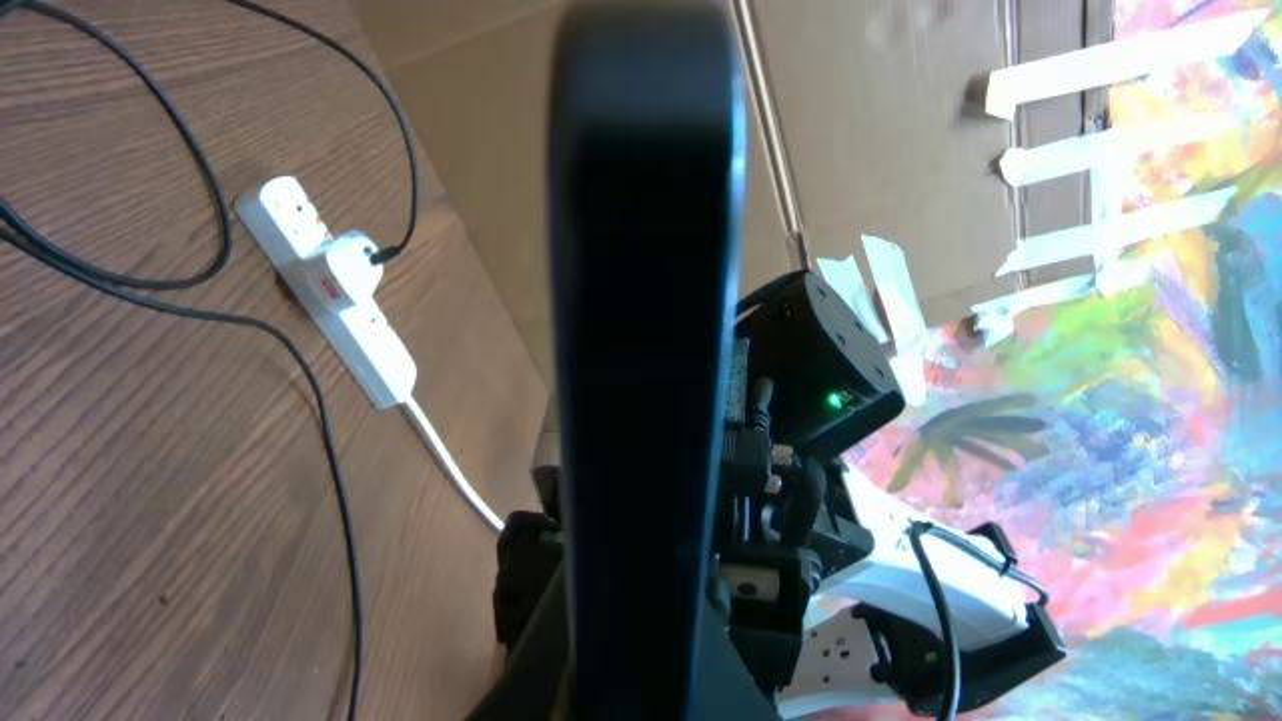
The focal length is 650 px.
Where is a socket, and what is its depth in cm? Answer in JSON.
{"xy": [323, 263], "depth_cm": 48.8}
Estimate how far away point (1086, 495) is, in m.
1.224
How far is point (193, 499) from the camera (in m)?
0.372
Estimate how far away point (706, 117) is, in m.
0.041
